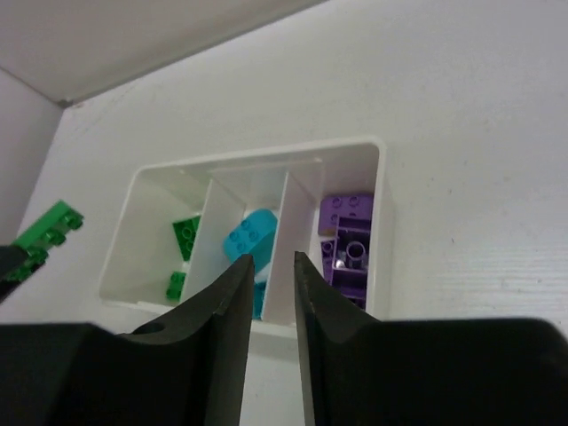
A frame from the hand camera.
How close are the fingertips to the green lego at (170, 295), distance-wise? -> Something like 26.6 cm.
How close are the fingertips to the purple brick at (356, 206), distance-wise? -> Something like 17.4 cm.
